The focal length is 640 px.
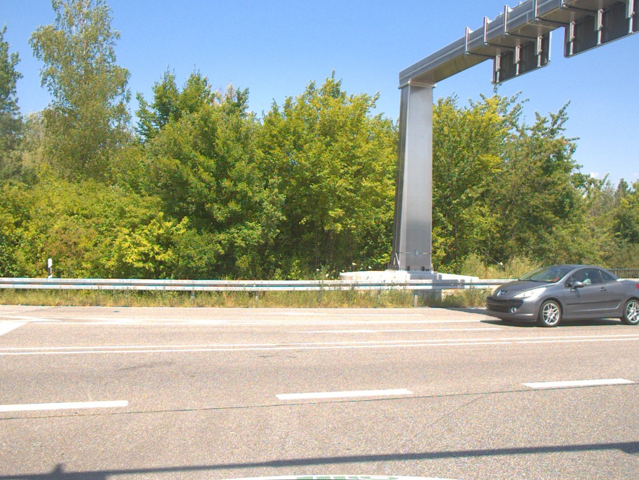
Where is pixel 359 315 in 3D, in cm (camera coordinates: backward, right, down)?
(-1715, 106, 190)

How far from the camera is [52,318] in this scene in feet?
48.6

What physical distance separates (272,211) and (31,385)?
14.2 m

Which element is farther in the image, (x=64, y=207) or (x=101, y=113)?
(x=101, y=113)

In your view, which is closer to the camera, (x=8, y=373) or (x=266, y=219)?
(x=8, y=373)

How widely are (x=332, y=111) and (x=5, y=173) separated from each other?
12924 millimetres

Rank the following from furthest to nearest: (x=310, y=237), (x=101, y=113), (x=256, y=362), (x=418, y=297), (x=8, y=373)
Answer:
(x=101, y=113)
(x=310, y=237)
(x=418, y=297)
(x=256, y=362)
(x=8, y=373)

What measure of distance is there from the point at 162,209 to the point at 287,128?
522 cm

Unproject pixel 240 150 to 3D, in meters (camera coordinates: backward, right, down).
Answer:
(-21.94, -2.71, -2.92)

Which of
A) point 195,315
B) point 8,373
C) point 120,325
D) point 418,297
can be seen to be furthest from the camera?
point 418,297

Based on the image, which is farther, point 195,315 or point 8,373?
point 195,315

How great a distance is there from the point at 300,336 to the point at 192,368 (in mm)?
3912

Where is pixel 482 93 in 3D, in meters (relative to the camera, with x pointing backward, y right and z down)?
(-33.77, 8.53, -7.29)

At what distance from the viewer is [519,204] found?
30202 millimetres

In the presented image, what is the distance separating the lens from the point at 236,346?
1036 cm

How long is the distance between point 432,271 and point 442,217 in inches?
250

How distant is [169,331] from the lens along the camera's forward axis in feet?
40.4

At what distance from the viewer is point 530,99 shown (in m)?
33.8

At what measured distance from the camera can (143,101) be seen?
26.6m

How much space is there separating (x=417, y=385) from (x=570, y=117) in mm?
26202

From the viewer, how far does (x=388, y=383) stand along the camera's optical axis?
7424mm

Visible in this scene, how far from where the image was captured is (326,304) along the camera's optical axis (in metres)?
20.5

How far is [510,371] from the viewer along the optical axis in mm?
8430
